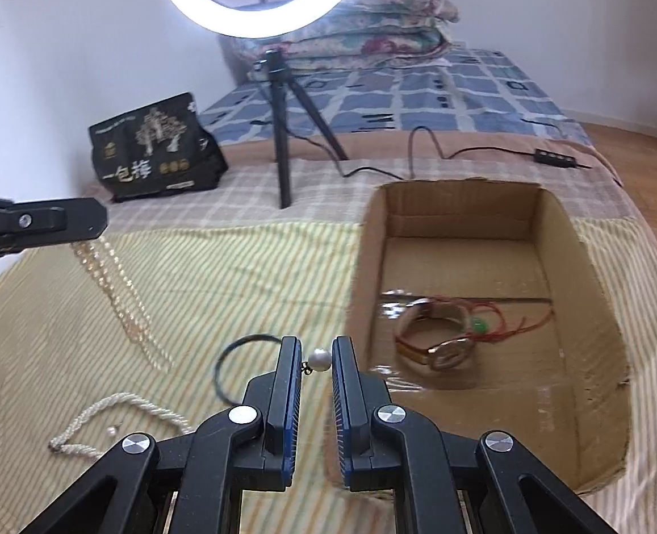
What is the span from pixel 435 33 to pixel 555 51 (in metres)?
0.778

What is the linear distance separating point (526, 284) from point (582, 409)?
0.405 feet

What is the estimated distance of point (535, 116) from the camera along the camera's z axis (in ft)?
1.950

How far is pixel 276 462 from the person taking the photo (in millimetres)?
69

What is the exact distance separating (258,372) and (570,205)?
0.392 metres

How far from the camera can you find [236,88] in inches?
44.09

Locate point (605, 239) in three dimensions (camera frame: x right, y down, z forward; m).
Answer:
(0.298, -0.027, 0.288)

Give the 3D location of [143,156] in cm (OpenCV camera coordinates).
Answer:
(-29.4, -17.5, 48.3)

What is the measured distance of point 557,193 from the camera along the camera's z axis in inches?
14.45

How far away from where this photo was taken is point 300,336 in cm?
28.0

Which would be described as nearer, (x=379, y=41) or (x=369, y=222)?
(x=369, y=222)

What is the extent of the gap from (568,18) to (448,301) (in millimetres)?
1639

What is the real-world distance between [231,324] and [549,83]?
170.1cm

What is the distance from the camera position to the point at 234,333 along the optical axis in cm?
29.2

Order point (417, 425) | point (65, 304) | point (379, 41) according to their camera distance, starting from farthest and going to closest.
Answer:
1. point (379, 41)
2. point (65, 304)
3. point (417, 425)

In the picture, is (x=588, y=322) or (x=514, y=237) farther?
(x=514, y=237)

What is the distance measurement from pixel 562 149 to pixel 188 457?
0.612m

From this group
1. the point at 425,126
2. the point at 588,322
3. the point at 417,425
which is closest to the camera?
the point at 417,425

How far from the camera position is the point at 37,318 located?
0.339 metres

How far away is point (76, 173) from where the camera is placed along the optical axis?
574 millimetres

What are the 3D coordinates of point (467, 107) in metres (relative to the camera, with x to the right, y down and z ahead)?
(0.301, -0.338, 0.652)

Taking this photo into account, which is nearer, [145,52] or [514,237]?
[514,237]

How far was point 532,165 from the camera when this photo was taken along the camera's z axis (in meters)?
0.425
